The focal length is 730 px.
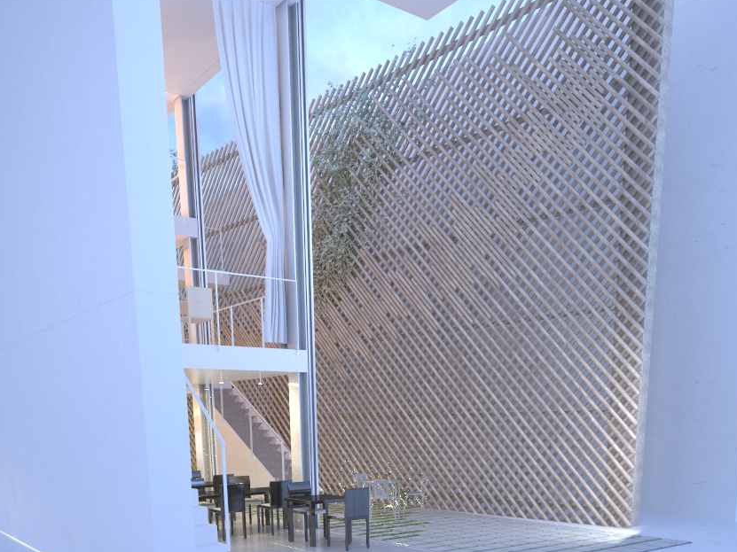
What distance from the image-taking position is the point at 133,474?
324 cm

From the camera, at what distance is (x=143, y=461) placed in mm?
3140

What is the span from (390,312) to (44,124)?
13.3 feet

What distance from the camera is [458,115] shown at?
7.47 meters

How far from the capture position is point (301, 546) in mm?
4791

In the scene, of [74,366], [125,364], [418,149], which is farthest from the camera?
[418,149]

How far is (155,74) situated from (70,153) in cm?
72

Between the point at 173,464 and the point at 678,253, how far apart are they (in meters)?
5.08

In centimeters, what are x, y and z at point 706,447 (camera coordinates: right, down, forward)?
(287, 135, 616)

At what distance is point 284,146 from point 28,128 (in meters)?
2.07

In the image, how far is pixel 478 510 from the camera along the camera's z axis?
22.2ft

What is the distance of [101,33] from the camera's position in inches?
138

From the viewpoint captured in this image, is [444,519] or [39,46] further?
[444,519]

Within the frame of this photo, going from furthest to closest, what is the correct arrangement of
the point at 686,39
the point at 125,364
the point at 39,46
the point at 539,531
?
the point at 686,39
the point at 539,531
the point at 39,46
the point at 125,364

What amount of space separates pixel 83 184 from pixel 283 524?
3.02m

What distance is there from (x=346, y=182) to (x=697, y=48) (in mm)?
3243

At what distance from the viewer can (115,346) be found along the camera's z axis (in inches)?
134

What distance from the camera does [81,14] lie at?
3722 mm

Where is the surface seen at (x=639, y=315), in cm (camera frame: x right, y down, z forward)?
(204, 29, 584)

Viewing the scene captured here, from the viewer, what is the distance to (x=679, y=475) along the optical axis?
20.6ft

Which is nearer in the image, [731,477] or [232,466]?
[731,477]

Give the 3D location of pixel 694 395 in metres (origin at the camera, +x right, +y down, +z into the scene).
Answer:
(2.78, 0.95, 6.35)
